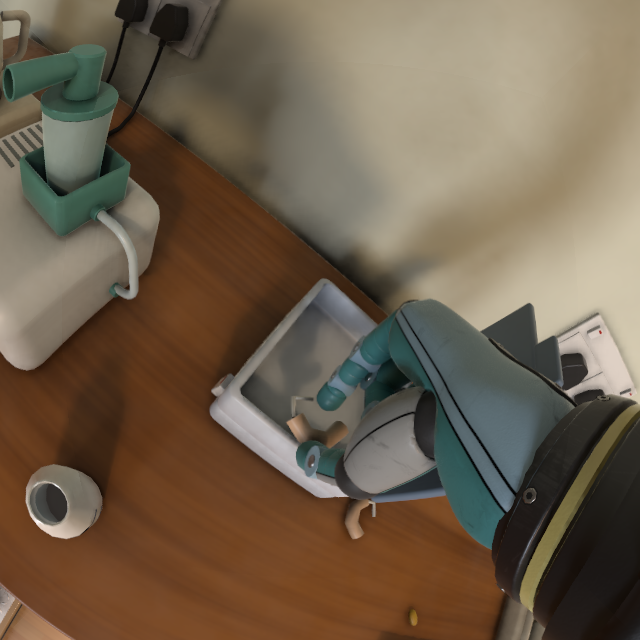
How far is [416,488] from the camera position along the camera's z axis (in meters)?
0.171

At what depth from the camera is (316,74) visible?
27.0 centimetres

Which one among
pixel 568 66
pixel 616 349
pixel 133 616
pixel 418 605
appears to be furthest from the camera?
pixel 616 349

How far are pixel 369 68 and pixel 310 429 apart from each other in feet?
1.033

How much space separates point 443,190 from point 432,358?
26.3 centimetres

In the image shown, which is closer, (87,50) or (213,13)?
(87,50)

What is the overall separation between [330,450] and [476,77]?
0.317 m

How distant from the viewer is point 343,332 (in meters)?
0.303

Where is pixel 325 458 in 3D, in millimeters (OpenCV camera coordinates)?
(2, 63, 140)

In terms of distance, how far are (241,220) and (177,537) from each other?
31.4 centimetres

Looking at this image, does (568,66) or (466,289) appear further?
(466,289)

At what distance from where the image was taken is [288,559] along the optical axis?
207 millimetres

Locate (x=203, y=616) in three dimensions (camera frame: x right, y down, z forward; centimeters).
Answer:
(-8.1, 20.7, 15.3)

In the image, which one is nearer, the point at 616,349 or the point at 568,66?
the point at 568,66

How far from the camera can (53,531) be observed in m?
0.099

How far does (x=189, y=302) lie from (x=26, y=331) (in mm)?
150

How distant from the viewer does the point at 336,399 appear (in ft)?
0.630

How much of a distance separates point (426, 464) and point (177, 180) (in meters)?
0.368

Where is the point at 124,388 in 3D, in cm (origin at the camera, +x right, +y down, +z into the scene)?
(-14.3, 5.0, 20.8)

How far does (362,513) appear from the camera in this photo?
0.259 meters

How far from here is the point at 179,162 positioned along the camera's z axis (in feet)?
1.125

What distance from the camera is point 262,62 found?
0.277 m

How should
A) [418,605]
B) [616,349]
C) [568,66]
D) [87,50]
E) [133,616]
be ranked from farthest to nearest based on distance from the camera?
[616,349] > [418,605] > [568,66] > [133,616] > [87,50]
